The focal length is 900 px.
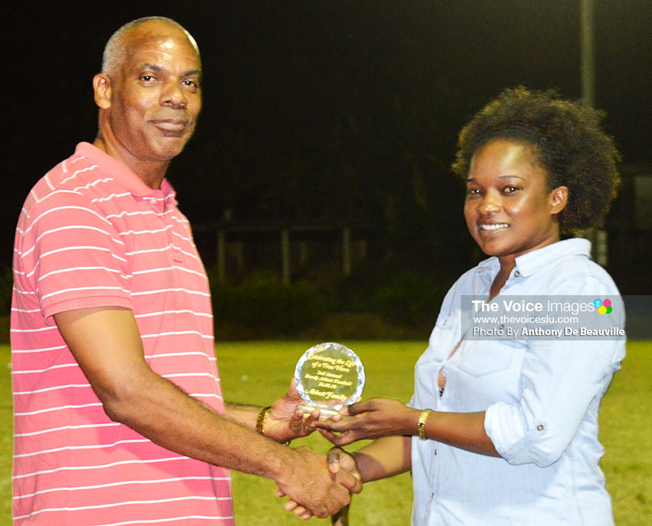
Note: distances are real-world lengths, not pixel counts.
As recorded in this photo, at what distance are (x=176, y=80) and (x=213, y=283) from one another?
20896 millimetres

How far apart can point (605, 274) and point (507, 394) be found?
48 centimetres

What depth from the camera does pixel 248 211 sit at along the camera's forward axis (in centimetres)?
3650

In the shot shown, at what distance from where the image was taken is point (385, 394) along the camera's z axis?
1091 centimetres

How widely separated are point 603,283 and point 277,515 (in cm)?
385

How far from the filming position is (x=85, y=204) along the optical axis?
250cm

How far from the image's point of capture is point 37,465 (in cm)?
253

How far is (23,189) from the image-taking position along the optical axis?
102ft

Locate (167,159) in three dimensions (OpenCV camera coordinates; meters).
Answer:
(-0.53, -0.35, 3.00)

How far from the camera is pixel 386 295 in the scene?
72.4ft

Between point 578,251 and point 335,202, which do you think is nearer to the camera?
point 578,251

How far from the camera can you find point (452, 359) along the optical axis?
9.66 ft

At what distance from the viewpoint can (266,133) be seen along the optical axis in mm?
37719

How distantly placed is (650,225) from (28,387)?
109 ft

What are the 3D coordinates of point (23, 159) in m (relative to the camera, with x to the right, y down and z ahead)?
(-10.37, -3.53, 30.77)

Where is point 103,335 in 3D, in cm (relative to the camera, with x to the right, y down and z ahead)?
(-60, 19, 241)

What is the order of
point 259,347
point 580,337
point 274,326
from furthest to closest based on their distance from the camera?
point 274,326
point 259,347
point 580,337

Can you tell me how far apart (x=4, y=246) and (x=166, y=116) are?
31.2 metres

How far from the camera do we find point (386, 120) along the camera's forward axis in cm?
3478

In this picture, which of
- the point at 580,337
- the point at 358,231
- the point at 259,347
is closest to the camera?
the point at 580,337

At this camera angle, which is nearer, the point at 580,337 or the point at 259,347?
the point at 580,337

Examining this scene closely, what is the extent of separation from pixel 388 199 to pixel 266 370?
20230mm

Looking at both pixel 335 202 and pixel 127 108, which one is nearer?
pixel 127 108
